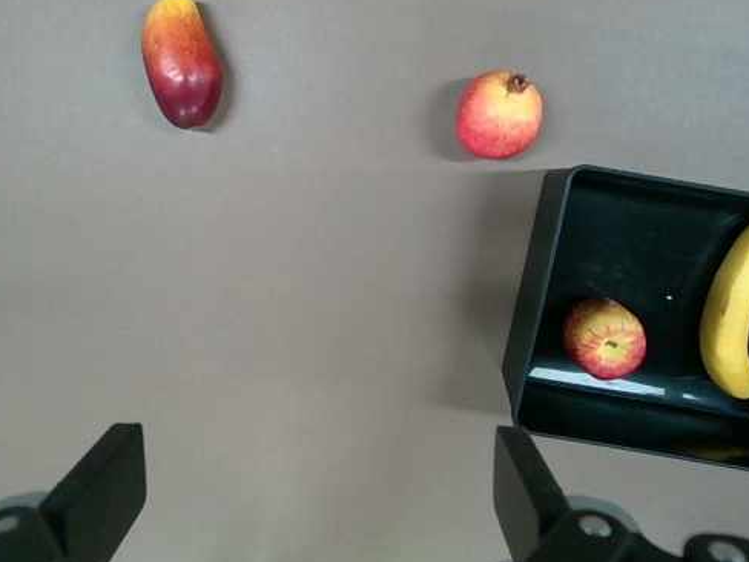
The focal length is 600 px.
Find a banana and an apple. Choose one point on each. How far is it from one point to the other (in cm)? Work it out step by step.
Banana: at (742, 278), depth ≈ 56.2 cm
Apple: at (499, 111), depth ≈ 50.8 cm
Offset across the image ≈ 28.6 cm
Depth offset = 56.2 − 50.8 = 5.4 cm
Distance = √(offset across the image² + depth offset²) = √(28.6² + 5.4²) = 29.1 cm
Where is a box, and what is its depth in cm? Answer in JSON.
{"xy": [639, 240], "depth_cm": 59.7}
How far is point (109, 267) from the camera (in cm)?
62.5
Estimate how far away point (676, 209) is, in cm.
59.0
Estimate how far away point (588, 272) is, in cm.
60.5
